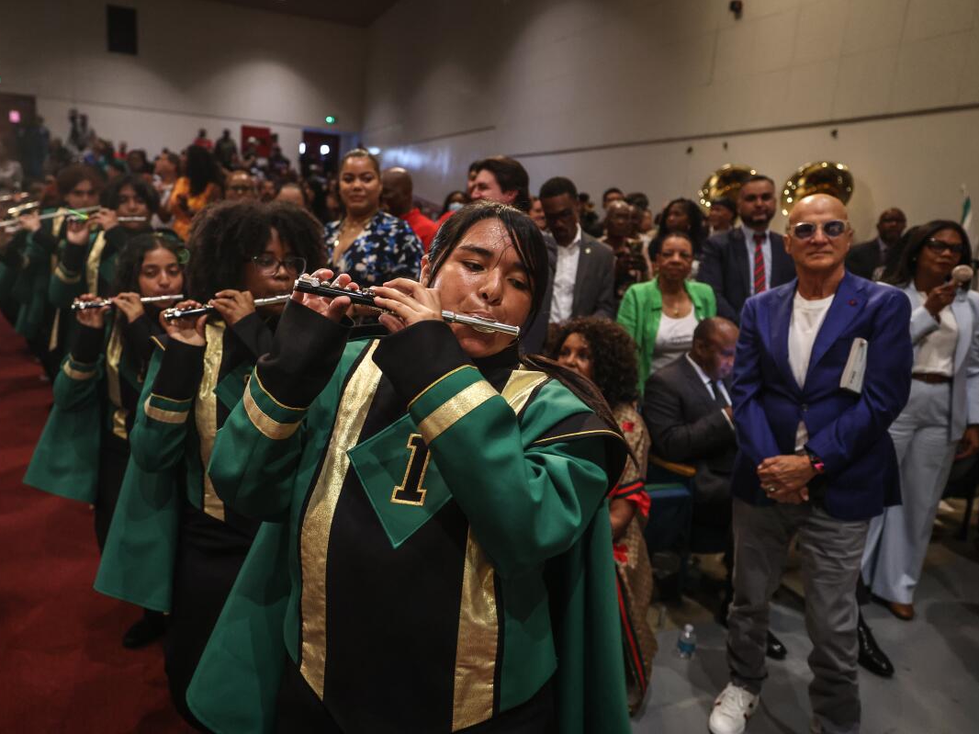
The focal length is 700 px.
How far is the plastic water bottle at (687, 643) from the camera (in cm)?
299.6
